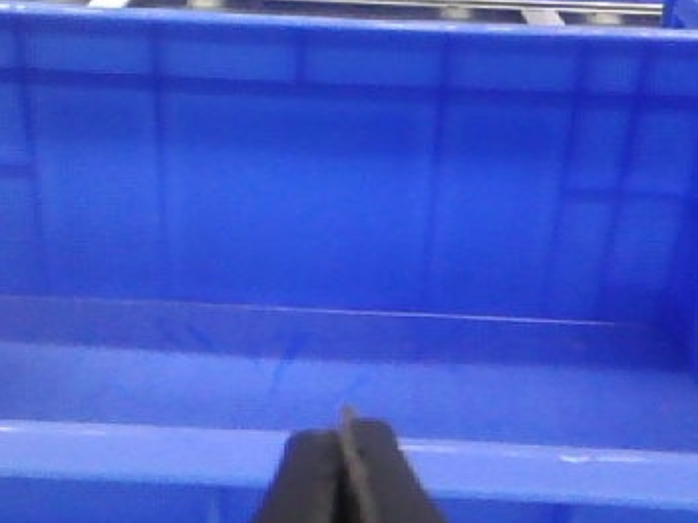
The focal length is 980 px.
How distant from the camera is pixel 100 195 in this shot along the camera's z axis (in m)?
0.496

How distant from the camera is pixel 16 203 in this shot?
0.498m

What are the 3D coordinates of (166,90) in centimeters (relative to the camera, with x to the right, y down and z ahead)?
(-8.9, -8.3, 47.0)

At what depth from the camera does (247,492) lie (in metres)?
0.189

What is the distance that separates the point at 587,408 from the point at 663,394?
0.041 meters

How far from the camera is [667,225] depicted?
1.659ft

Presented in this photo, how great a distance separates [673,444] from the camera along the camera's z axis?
0.447 meters

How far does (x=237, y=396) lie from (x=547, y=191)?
0.185m

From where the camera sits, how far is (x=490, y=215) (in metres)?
0.503

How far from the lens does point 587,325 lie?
20.88 inches

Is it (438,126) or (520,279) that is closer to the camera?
(438,126)

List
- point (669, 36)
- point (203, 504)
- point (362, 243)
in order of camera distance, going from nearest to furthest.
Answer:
point (203, 504)
point (669, 36)
point (362, 243)

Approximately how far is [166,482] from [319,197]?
1.061ft

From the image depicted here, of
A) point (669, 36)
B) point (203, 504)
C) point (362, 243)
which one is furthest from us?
point (362, 243)

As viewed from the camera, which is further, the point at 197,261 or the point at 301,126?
the point at 197,261

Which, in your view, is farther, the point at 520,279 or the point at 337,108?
the point at 520,279

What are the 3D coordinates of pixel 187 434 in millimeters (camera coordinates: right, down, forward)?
(-31, 33, 189)

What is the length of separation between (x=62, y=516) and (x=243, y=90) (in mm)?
305

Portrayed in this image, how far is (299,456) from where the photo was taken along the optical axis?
0.342ft

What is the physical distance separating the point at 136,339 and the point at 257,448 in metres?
0.324

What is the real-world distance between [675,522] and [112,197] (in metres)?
0.364

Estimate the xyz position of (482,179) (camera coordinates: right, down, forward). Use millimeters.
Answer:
(67, -41, 494)

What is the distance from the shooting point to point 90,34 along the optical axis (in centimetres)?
45.8
